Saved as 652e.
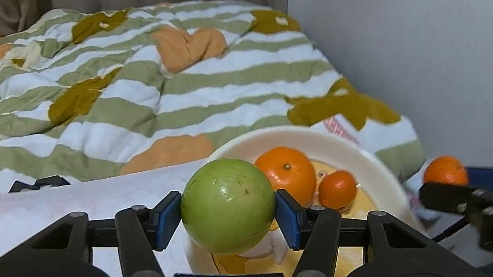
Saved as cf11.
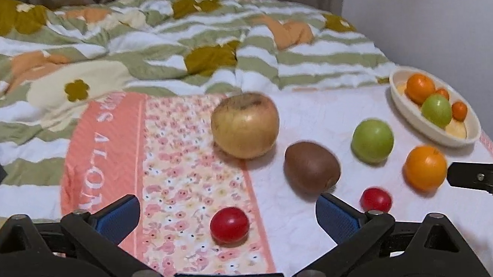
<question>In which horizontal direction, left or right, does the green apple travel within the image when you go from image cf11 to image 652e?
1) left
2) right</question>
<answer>1</answer>
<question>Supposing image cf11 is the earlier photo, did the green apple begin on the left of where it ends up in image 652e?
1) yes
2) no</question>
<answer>2</answer>
